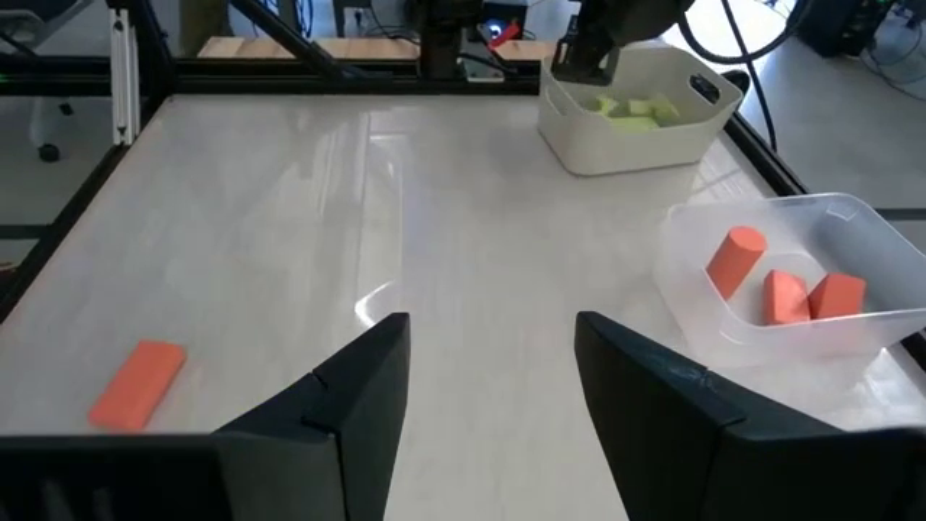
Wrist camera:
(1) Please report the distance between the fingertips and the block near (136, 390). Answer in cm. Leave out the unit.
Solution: 31.0
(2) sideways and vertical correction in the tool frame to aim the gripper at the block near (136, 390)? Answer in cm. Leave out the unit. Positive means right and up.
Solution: [-22.6, -13.7]
